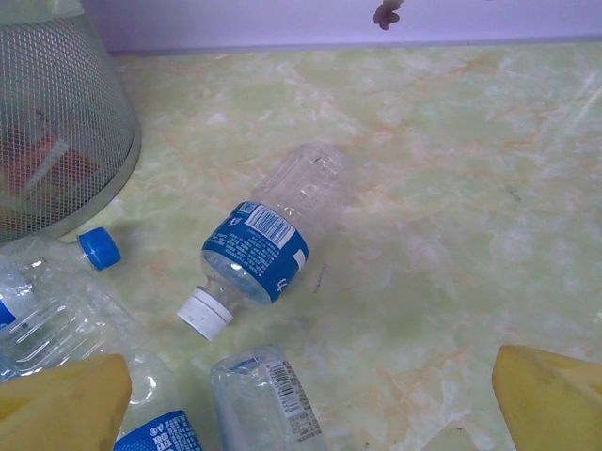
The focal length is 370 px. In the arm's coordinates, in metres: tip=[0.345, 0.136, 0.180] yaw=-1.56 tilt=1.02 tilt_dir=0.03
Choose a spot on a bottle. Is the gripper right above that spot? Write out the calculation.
Bottle: pixel (251, 257)
Going straight down, the gripper lands at: (318, 421)
Offset right in the image ≈ -0.038 m
Offset up in the image ≈ 0.089 m
Image right, in the arm's axes = (cos(yaw), sin(yaw)) = (cos(-1.56), sin(-1.56)) = (0.011, -1.000)
Image up, in the arm's axes = (-sin(yaw), cos(yaw)) = (1.000, 0.011)
Move = offset right * image right + offset up * image up = -0.038 * (0.011, -1.000) + 0.089 * (1.000, 0.011) = (0.089, 0.039) m
New position = tip + move = (0.345, 0.136) + (0.089, 0.039) = (0.434, 0.175) m
Length of the move = sqrt(0.089^2 + 0.039^2) = 0.097 m
Lined up (within 0.02 m)? 0.097 >= 0.02, so no
